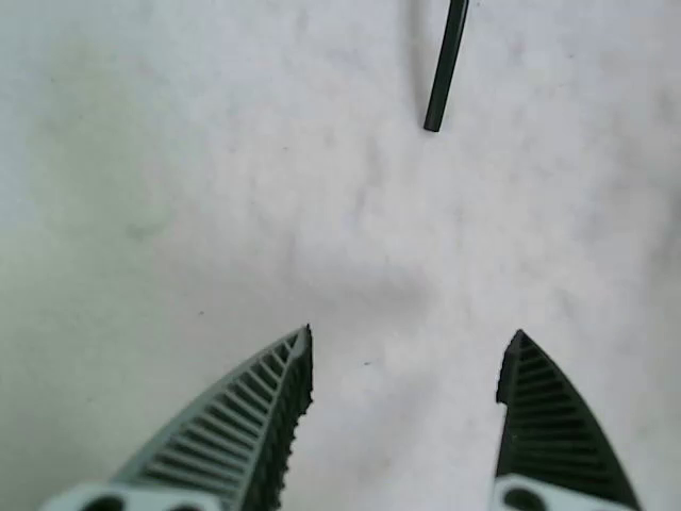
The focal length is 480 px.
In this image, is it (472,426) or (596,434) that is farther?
(472,426)

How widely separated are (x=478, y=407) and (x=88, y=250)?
0.456 feet

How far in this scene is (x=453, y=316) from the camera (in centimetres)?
15.0

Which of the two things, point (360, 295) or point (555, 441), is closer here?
point (555, 441)

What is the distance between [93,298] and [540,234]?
0.148m

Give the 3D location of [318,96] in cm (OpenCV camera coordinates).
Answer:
(-0.7, -5.1, 15.5)

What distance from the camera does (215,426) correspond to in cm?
9.0

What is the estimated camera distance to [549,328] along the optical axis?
0.481 feet

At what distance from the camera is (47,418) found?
16.8 cm

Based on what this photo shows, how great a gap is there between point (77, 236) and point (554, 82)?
0.536 feet

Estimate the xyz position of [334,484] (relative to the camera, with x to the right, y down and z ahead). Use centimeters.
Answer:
(-0.2, 7.4, 15.5)

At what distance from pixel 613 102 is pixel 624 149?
0.56 inches

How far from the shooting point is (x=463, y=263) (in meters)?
0.150

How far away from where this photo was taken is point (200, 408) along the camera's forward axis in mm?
94

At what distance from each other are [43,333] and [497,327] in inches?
6.04

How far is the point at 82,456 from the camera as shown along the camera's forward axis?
16.6cm

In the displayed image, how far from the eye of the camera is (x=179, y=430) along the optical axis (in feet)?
0.290

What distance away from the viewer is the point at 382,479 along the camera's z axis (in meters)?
0.153

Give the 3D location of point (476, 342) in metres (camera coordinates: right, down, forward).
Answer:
(0.042, 0.027, 0.149)

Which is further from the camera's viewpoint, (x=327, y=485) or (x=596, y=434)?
(x=327, y=485)

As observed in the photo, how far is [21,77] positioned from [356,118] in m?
0.120
